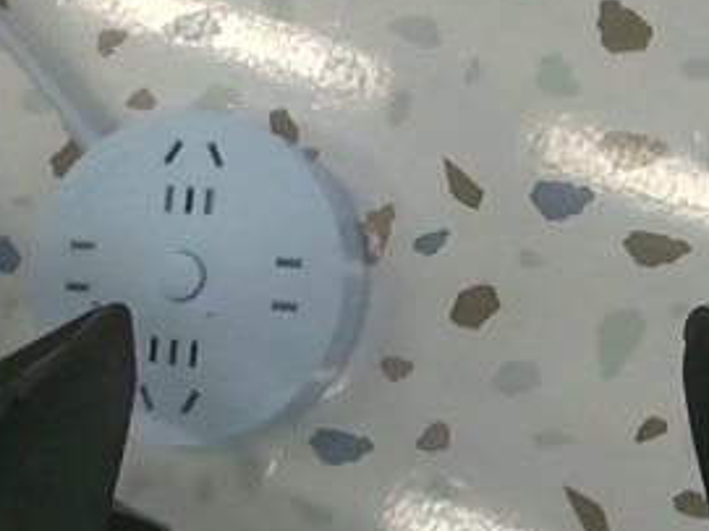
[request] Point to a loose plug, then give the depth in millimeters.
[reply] Not in the image.
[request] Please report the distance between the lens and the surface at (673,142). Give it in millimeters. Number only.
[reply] 307
